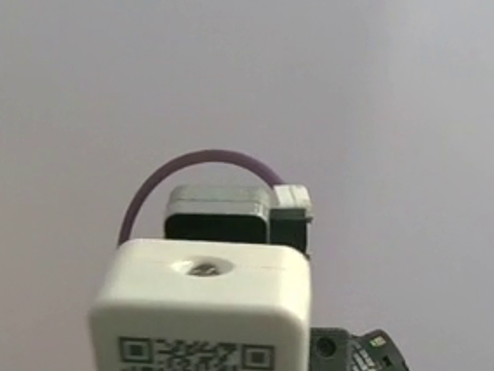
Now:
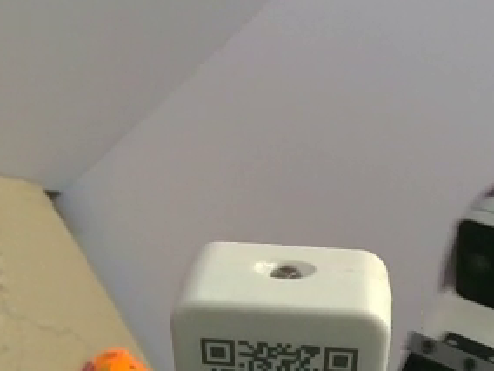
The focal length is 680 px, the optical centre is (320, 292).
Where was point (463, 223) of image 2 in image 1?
moved
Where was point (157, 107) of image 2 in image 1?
out of view
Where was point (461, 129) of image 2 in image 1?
[222, 81]
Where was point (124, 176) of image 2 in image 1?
out of view
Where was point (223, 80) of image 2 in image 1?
out of view
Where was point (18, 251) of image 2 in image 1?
out of view
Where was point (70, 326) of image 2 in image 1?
out of view
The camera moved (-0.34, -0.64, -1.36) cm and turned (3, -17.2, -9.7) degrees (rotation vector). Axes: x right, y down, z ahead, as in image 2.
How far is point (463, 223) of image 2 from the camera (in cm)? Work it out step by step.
In image 1: it moved, so can't triangulate
Depth by eye ≈ 28.2 cm
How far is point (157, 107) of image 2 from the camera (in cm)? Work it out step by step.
In image 1: out of view, so can't triangulate
Depth by eye ≈ 90.5 cm
